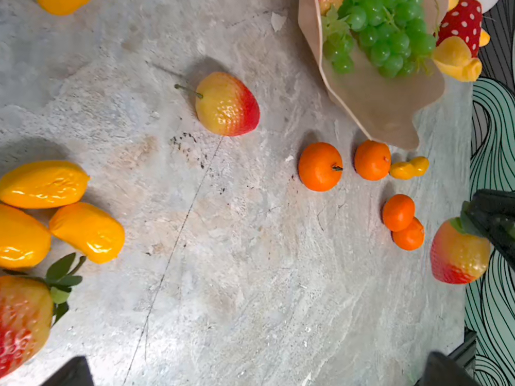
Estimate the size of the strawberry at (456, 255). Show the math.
Physical size ≈ 3.7 cm
Edge pixels: (439, 280), (472, 234)
Size in pixels = sqrt((472 - 439)^2 + (280 - 234)^2) = 57 px
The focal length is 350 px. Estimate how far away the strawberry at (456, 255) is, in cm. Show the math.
Distance from the camera = focal length * physical size / size in pixels = 350 * 3.7 / 57 = 22.7 cm
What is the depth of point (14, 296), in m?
0.151
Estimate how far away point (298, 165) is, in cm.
32.3
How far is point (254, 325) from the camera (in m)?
0.288
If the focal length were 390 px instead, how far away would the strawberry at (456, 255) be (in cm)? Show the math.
Distance from the camera = focal length * physical size / size in pixels = 390 * 3.7 / 57 = 25.3 cm
